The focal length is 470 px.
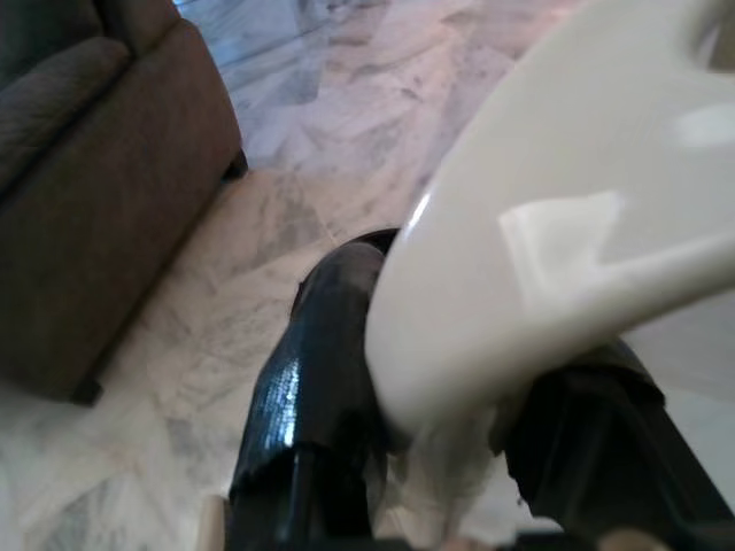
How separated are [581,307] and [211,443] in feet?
3.176

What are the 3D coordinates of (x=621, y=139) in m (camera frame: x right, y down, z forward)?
(0.034, -0.017, 0.062)

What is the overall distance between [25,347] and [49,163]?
341mm

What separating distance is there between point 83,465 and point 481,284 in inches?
45.31

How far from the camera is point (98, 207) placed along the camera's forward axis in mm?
939

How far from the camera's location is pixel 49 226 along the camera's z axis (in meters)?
0.867

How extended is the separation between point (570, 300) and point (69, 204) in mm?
1031

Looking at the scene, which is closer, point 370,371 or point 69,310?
point 370,371

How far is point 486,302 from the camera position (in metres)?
0.070

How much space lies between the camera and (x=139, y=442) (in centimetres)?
95.6

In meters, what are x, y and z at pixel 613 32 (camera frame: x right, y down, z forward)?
(0.035, -0.033, 0.066)

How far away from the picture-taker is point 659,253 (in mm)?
56

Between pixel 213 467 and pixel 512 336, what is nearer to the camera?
pixel 512 336

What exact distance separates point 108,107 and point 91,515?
2.627ft

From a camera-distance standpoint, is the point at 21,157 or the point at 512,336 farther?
the point at 21,157

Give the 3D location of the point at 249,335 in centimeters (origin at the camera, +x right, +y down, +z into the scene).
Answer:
(-26.4, 14.8, 104.2)

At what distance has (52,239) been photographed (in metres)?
0.871

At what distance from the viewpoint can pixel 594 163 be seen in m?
0.064

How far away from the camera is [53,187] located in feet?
2.834

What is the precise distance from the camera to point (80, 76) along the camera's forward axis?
900 mm
